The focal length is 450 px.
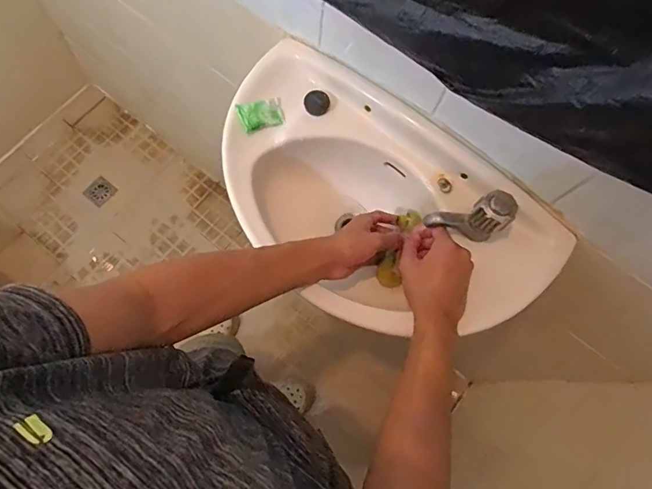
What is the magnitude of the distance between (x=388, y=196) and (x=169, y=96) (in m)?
1.375

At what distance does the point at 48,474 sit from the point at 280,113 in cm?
56.6

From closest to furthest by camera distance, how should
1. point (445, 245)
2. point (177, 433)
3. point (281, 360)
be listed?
point (177, 433), point (445, 245), point (281, 360)

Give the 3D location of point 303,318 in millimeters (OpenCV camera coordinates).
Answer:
(-85, 270, 1623)

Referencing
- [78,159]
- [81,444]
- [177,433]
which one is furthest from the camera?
[78,159]

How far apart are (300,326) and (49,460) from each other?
4.677 feet

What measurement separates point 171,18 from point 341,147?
1.300 meters

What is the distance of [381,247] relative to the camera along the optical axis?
0.631 m

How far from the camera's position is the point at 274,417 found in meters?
0.536

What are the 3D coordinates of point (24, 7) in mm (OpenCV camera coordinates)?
(-994, -782, 1421)

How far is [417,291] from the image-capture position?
0.572m

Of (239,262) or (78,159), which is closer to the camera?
(239,262)

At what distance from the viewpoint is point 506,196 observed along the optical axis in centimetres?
56.2

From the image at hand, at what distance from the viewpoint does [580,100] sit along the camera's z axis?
402mm

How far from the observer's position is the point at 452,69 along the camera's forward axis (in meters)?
0.474

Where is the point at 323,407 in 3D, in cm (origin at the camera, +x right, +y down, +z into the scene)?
(-1.1, 55.1, 151.5)

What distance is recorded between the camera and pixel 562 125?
43.8cm

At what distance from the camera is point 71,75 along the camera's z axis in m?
1.690

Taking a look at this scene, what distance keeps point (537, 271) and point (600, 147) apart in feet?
0.720

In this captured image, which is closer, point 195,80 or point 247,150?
point 247,150

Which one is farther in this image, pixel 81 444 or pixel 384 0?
pixel 384 0

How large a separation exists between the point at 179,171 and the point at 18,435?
1657 millimetres

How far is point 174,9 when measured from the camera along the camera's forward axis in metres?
1.597
